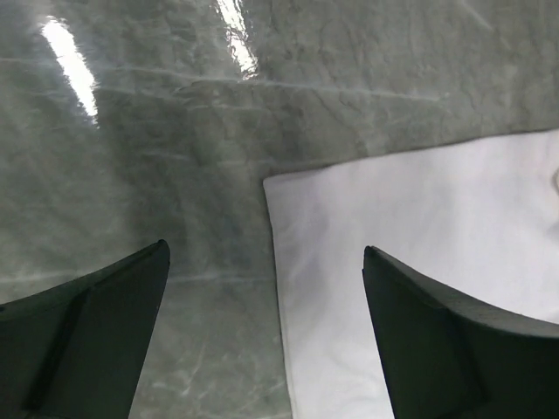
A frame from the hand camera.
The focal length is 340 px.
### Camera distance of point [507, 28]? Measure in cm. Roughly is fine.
It's about 17 cm away.

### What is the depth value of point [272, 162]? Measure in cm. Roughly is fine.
Estimated at 17 cm.

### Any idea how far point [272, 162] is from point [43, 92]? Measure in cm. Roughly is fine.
Roughly 10 cm in a straight line.

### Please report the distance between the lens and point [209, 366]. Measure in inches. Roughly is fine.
It's roughly 9 in from the lens.

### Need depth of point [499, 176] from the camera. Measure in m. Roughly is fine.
0.21 m from the camera.

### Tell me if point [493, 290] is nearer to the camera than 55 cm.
Yes.

